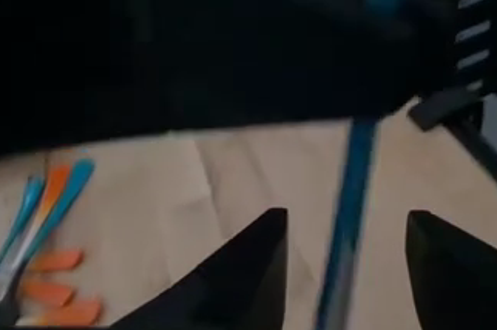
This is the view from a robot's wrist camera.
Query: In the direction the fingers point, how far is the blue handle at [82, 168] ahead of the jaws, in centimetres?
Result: 32.0 cm more.
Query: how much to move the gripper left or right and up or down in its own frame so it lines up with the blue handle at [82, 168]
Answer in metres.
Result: The gripper should go 0.217 m left and 0.113 m down.
